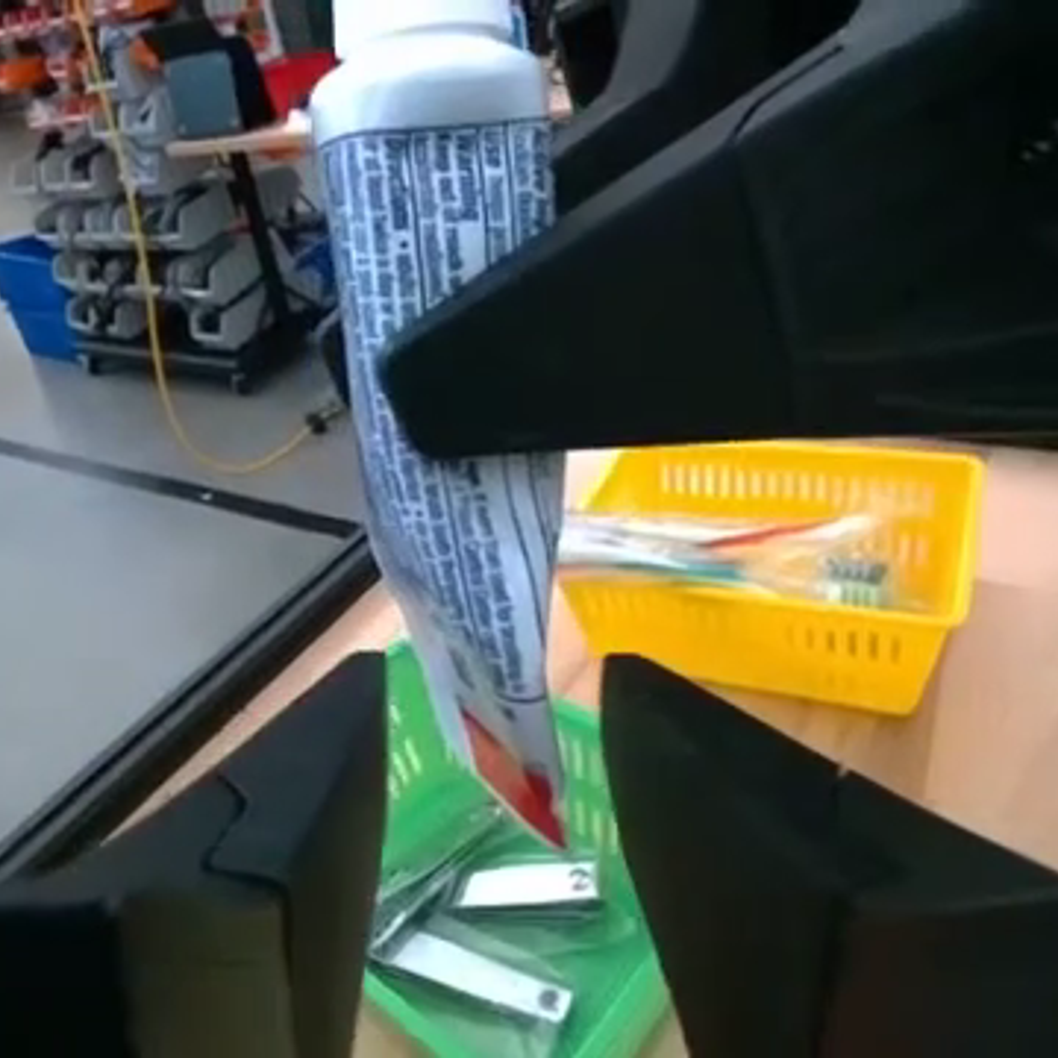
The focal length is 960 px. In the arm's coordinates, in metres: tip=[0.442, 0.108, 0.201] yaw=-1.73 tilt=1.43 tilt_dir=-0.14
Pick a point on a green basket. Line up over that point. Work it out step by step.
Green basket: pixel (436, 792)
Spot straight below the gripper: (501, 703)
Gap right in the image ≈ -0.034 m
Gap up in the image ≈ 0.189 m, ignoring height (the point only appears below the landing spot because of the viewpoint)
Image right, in the arm's axes = (cos(yaw), sin(yaw)) = (cos(-1.73), sin(-1.73)) = (-0.159, -0.987)
Image up, in the arm's axes = (-sin(yaw), cos(yaw)) = (0.987, -0.159)
Move = gap right × image right + gap up × image up = -0.034 × (-0.159, -0.987) + 0.189 × (0.987, -0.159) = (0.192, 0.004) m
Goal = tip + move = (0.442, 0.108) + (0.192, 0.004) = (0.634, 0.112) m
Distance to move = √(0.192² + 0.004²) = 0.192 m
Already lined up (within 0.02 m)? 0.192 ≥ 0.02, so no
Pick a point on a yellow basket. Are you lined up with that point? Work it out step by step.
Yellow basket: pixel (847, 656)
Spot straight below the gripper: (501, 703)
Gap right in the image ≈ 0.121 m
Gap up in the image ≈ 0.192 m
Image right, in the arm's axes = (cos(yaw), sin(yaw)) = (cos(-1.73), sin(-1.73)) = (-0.159, -0.987)
Image up, in the arm's axes = (-sin(yaw), cos(yaw)) = (0.987, -0.159)
Move = gap right × image right + gap up × image up = 0.121 × (-0.159, -0.987) + 0.192 × (0.987, -0.159) = (0.170, -0.150) m
Goal = tip + move = (0.442, 0.108) + (0.170, -0.150) = (0.612, -0.042) m
Distance to move = √(0.170² + (-0.150)²) = 0.227 m
Lined up (within 0.02 m)? 0.227 ≥ 0.02, so no
